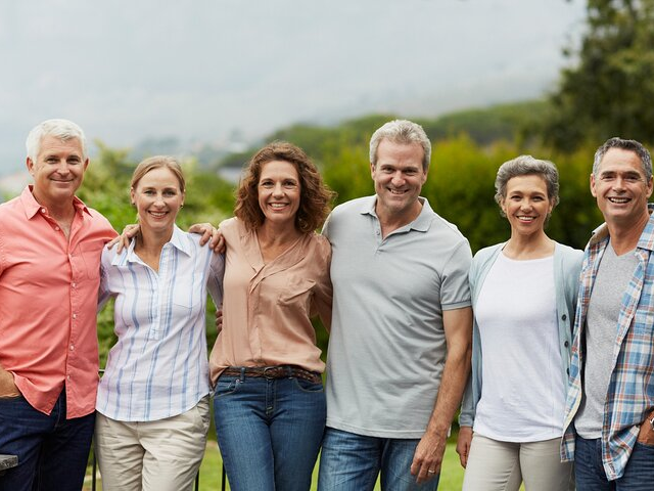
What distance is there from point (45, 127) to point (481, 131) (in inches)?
2564

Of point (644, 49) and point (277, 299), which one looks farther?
point (644, 49)

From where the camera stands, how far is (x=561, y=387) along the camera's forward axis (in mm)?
3458

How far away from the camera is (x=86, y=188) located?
10.9 m

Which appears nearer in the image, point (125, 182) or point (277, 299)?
point (277, 299)

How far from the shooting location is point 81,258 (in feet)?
12.3

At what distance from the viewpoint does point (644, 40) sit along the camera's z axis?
18.6m

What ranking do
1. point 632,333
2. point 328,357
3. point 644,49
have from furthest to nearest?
point 644,49
point 328,357
point 632,333

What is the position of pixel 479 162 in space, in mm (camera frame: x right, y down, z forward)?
(1933, -1054, 10905)

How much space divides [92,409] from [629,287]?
89.2 inches

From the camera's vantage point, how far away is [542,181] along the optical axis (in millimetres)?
3570

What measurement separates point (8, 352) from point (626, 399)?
248 cm

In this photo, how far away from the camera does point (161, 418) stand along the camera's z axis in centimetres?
360

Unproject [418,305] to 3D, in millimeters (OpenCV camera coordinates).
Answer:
(390, 255, 3674)

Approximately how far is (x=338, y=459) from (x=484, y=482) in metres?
0.63

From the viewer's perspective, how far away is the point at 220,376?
144 inches

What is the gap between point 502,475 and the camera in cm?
348

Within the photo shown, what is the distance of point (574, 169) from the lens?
11438mm

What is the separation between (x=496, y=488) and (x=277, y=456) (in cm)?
91

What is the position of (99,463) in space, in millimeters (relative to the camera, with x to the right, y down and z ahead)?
(-978, 938, 3714)

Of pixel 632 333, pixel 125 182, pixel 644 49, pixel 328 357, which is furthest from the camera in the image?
pixel 644 49

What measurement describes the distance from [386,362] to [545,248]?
82 cm

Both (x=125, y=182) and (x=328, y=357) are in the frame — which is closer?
(x=328, y=357)
